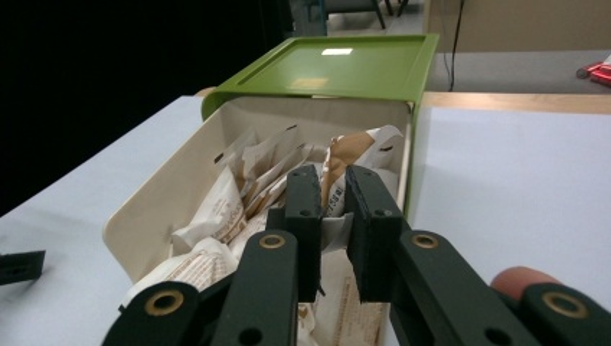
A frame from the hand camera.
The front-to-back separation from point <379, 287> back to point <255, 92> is 129 millimeters.
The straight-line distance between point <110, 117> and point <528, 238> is 1034 millimeters.
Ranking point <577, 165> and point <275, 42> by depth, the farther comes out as point <275, 42>.
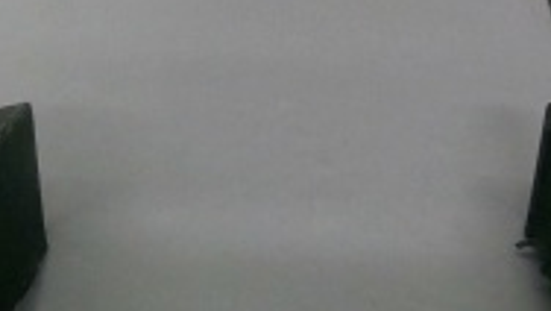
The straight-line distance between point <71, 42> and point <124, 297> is 51 millimeters.
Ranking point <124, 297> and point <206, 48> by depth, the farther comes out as point <206, 48>.
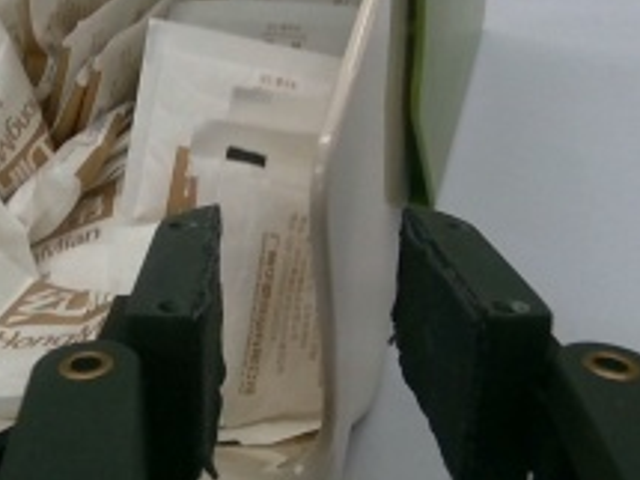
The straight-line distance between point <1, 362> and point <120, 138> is 85 millimeters.
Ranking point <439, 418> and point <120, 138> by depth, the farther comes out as point <120, 138>.
